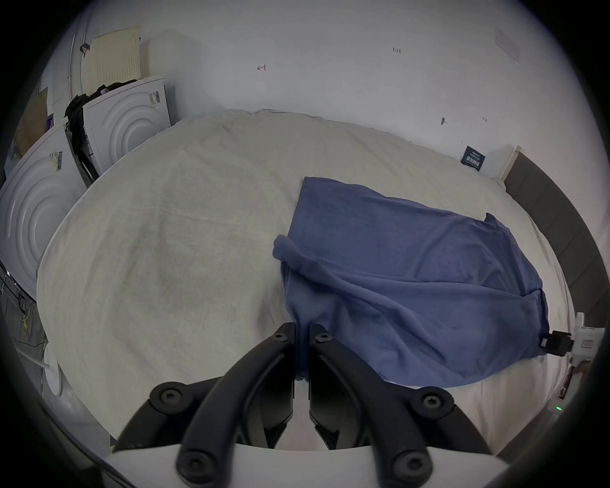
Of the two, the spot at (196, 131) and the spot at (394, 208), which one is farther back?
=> the spot at (196, 131)
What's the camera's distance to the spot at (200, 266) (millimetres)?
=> 192 millimetres
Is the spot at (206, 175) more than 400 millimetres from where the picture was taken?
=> no
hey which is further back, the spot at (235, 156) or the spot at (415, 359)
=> the spot at (235, 156)
